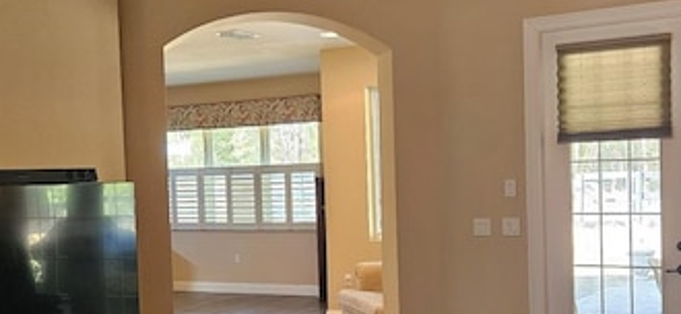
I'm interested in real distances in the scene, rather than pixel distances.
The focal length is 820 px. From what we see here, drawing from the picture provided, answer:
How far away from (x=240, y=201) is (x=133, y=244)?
6223 mm

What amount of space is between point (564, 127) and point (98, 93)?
8.73ft

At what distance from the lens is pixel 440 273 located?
517 centimetres

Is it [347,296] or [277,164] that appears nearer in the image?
[347,296]

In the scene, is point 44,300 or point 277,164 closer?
point 44,300

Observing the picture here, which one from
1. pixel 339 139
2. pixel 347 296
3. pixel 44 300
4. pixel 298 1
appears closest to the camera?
pixel 44 300

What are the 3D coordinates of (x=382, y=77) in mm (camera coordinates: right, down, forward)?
(271, -505, 5275)

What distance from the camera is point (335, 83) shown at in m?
8.14

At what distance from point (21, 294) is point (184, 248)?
7.21 meters

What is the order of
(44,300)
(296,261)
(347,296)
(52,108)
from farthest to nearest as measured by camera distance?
(296,261) > (347,296) > (52,108) > (44,300)

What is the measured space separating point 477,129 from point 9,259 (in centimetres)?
287

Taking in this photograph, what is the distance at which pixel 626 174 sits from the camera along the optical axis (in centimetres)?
470

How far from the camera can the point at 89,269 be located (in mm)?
3695

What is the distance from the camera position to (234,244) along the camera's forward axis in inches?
400

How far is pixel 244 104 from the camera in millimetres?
9966

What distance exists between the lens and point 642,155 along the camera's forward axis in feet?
15.3

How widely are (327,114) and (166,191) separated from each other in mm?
3670

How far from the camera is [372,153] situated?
8.12 metres

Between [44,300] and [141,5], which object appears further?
[141,5]

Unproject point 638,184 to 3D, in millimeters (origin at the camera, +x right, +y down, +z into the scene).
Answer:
(1706, 161, 4669)

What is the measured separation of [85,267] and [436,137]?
2.39 m

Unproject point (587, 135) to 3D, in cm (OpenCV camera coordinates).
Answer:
(144, -12, 478)

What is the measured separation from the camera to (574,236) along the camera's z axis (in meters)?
4.85
